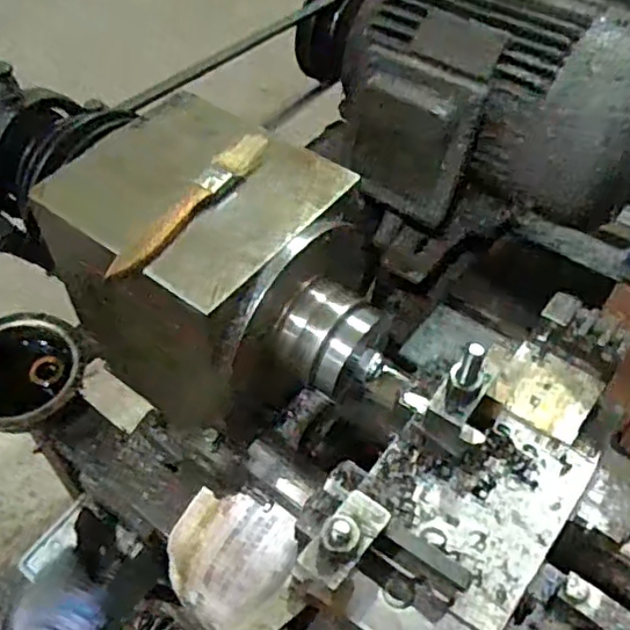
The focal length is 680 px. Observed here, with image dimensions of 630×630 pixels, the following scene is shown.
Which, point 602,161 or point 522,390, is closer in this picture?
point 522,390

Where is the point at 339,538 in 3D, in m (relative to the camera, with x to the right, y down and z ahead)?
(0.013, 0.116, 0.352)

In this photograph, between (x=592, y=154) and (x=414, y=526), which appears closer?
(x=414, y=526)

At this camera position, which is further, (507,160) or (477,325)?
(477,325)

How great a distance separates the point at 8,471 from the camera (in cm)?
144.5

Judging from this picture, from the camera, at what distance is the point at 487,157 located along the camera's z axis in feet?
2.096

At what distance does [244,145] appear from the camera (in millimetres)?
470

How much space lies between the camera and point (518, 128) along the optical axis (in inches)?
24.46

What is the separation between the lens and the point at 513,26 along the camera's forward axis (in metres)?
0.620

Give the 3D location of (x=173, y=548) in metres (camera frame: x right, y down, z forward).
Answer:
(-0.131, 0.216, 0.619)

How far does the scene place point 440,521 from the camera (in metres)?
0.418

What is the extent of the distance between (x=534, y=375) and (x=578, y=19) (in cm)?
32.5

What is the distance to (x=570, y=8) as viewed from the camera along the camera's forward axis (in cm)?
62.6

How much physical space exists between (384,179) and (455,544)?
37.5 centimetres

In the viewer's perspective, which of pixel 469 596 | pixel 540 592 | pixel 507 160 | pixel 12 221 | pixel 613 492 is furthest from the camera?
pixel 507 160

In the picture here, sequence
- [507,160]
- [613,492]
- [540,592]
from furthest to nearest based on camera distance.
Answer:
[507,160] → [613,492] → [540,592]

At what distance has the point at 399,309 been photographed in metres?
0.762

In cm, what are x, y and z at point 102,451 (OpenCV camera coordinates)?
(-21.5, 13.9, 67.4)

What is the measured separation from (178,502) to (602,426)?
1.273 feet

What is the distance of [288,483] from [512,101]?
382 mm

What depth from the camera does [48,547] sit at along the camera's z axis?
0.654m

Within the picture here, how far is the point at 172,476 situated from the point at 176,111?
347 millimetres

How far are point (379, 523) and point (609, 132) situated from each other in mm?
406
